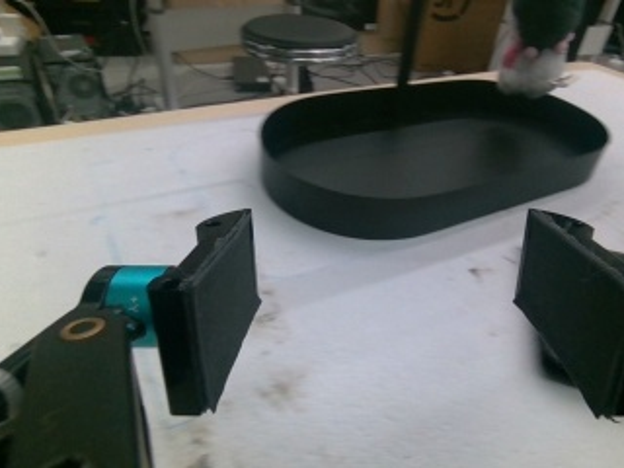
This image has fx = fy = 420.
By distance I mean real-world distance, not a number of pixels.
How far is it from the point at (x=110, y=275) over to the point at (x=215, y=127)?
29.5 cm

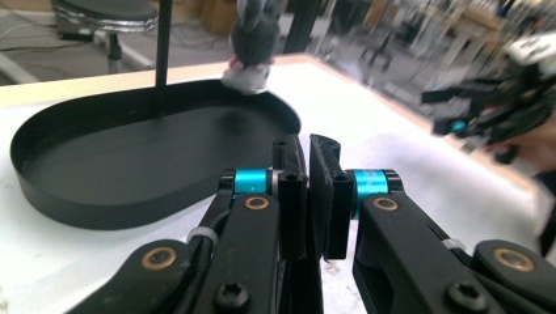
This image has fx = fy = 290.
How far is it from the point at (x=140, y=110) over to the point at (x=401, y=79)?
318.9 cm

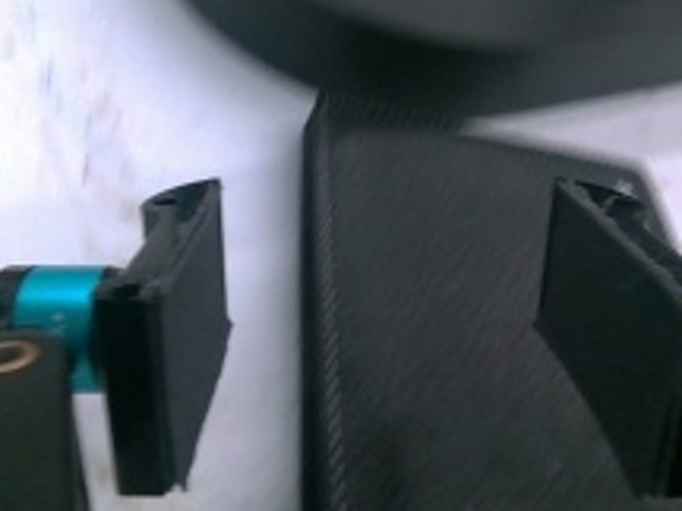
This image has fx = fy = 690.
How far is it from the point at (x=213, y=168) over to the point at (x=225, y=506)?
7.7 cm

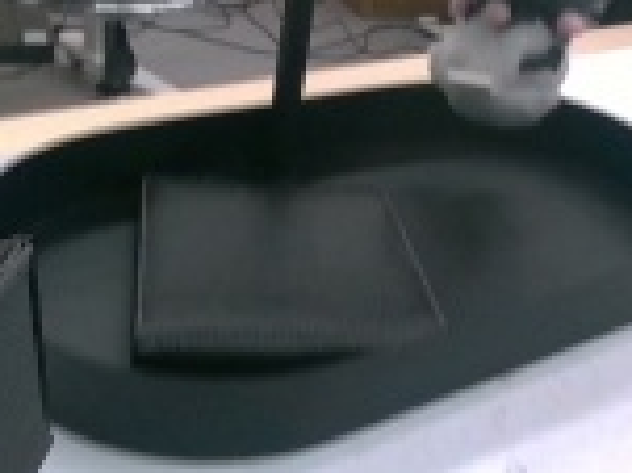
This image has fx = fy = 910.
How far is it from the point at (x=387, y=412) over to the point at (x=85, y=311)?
10.4 cm

